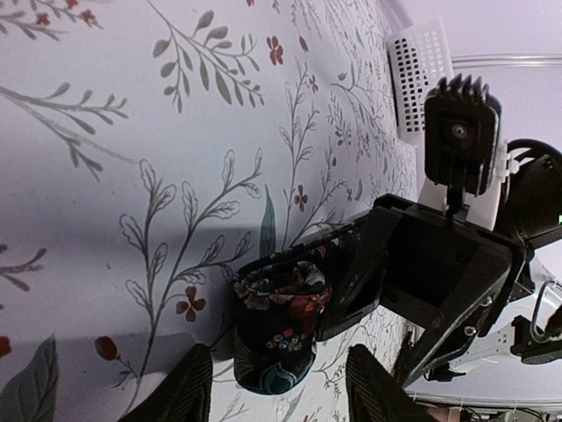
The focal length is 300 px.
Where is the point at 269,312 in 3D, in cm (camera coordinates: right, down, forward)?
(-0.3, 3.3, 9.1)

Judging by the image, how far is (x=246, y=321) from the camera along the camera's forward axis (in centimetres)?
9.3

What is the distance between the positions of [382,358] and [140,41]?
45.9 cm

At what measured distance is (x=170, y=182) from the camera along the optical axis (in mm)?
87

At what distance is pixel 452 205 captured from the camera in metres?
0.15

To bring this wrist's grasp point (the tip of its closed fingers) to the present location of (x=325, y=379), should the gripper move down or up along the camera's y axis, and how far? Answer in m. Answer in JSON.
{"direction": "down", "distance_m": 0.075}

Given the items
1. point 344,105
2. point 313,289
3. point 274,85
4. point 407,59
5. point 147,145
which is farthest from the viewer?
point 407,59

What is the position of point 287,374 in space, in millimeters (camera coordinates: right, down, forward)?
(3, 57, 90)

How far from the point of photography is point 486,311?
0.12 meters

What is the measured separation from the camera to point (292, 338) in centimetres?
9.0

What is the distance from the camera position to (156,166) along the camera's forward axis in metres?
0.08

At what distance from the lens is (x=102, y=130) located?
6.7 centimetres

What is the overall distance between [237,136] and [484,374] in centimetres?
96.2

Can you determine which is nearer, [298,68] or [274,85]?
[274,85]

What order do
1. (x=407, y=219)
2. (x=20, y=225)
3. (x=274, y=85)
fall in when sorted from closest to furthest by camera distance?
(x=20, y=225)
(x=274, y=85)
(x=407, y=219)

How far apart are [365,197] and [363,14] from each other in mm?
243

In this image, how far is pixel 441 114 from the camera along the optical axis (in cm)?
11.5

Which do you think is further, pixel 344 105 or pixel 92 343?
pixel 344 105

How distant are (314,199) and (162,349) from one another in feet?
0.40

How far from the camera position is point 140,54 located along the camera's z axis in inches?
2.93

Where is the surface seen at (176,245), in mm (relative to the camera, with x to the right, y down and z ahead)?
(-32, 12, 89)

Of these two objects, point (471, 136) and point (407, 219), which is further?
point (407, 219)

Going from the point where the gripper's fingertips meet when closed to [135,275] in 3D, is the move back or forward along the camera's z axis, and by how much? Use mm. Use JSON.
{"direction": "back", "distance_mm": 18}

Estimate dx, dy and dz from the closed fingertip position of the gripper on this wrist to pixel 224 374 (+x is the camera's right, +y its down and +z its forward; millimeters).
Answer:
(-22, 15, 11)

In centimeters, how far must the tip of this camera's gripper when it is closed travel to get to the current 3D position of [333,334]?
4.6

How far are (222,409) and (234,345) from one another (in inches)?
1.31
